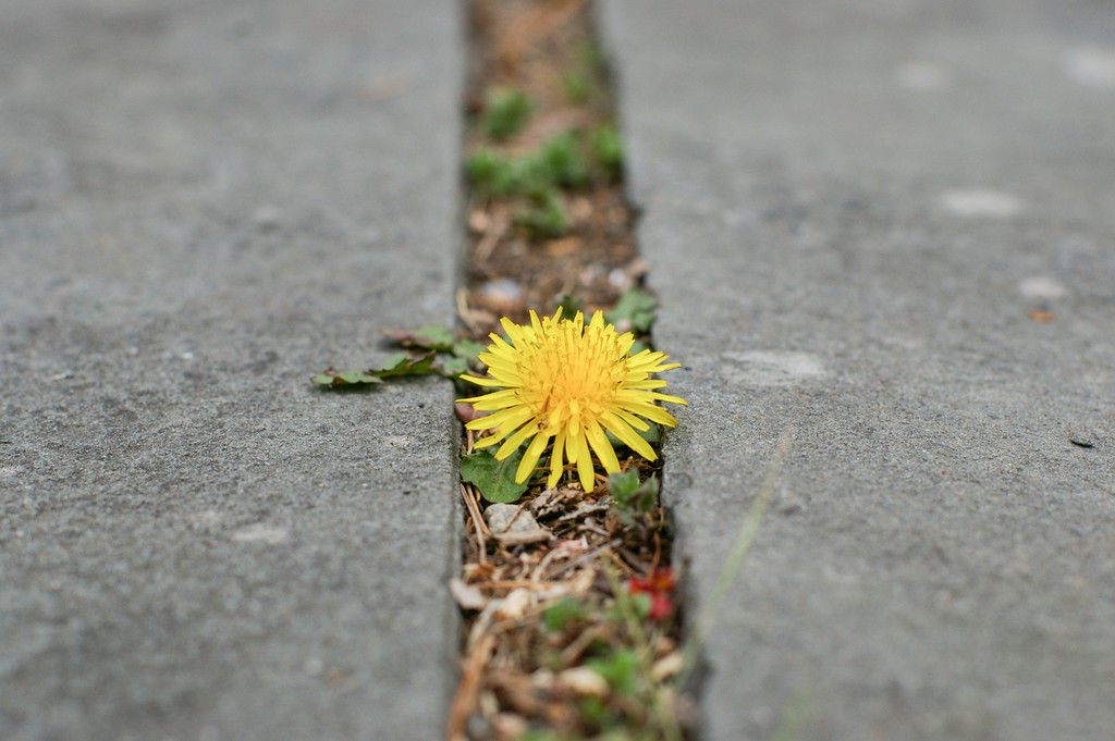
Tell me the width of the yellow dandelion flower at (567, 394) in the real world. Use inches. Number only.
1.4
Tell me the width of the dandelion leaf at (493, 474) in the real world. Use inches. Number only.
0.4
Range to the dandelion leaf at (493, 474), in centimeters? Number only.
23.2
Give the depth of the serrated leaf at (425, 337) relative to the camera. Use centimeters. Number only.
25.7
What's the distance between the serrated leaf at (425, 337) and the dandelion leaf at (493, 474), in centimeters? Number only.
3.7
